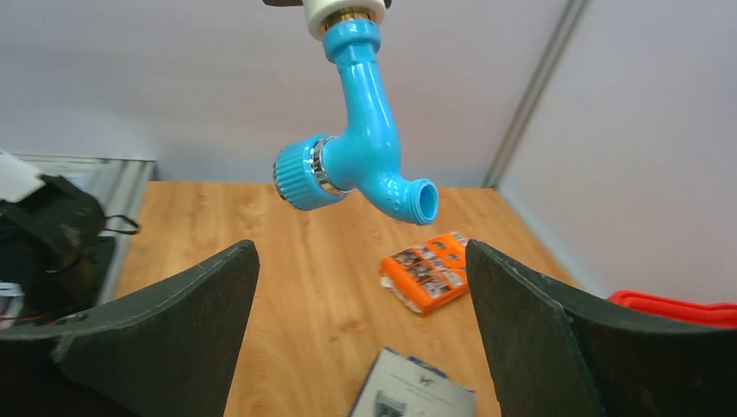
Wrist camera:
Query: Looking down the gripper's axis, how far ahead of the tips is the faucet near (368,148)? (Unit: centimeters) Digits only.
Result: 4.3
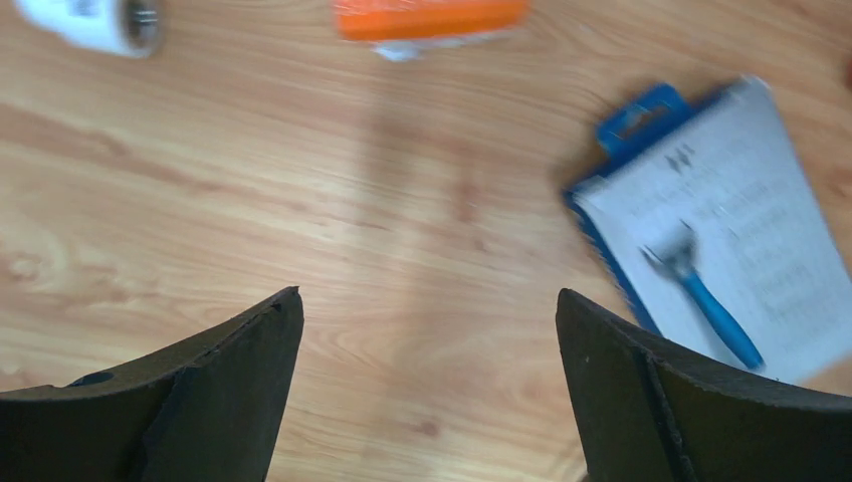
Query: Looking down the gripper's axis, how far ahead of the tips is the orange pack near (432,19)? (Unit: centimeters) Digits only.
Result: 15.1
